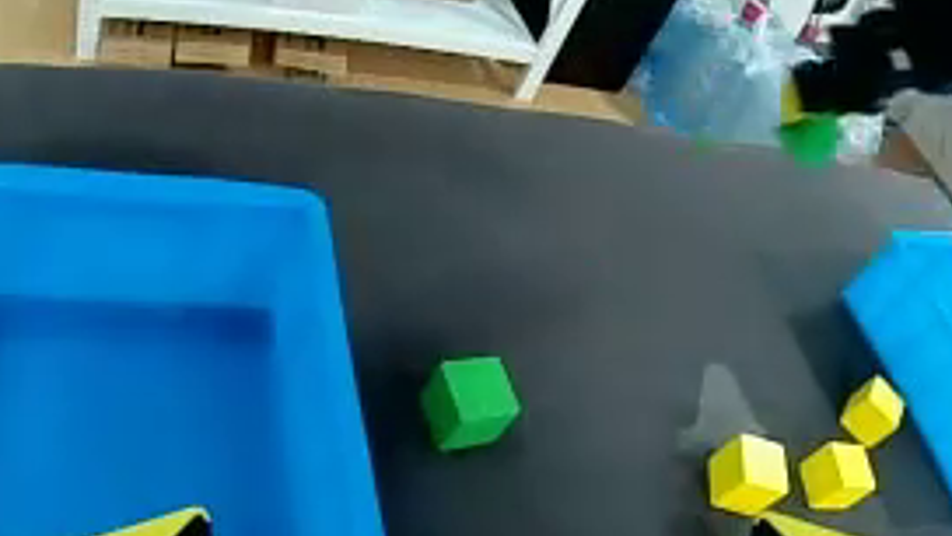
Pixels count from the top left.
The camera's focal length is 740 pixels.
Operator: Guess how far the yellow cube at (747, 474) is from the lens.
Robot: Around 341 mm.
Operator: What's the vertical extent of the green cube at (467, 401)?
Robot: It stands 29 mm high.
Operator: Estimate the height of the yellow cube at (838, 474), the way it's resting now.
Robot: I'd say 30 mm.
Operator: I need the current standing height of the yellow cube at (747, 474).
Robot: I'd say 31 mm.
